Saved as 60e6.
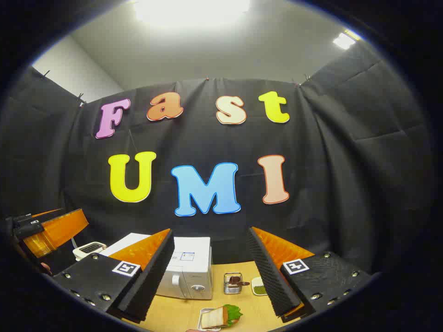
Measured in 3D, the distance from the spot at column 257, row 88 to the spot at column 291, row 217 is 96 cm.
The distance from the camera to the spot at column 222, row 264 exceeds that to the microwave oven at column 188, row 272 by 33 cm.
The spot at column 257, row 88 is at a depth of 88 cm.
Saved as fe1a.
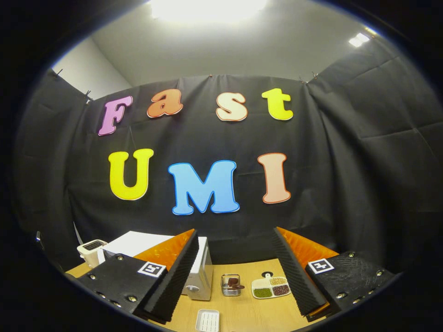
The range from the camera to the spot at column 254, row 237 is 66 cm.
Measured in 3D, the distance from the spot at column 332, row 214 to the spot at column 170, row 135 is 104 cm.
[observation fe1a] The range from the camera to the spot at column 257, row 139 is 76 cm.
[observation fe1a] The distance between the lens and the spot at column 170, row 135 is 73 cm.
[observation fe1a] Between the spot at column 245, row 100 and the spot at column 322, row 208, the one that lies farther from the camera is the spot at column 245, row 100.
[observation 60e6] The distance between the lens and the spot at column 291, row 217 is 73 cm.
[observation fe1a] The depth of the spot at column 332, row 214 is 62 cm.
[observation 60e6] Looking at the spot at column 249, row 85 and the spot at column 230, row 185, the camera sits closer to the spot at column 230, row 185.
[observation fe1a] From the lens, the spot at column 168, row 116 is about 75 cm away.
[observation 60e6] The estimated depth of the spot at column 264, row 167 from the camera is 77 cm.
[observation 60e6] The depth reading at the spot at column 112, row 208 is 61 cm.
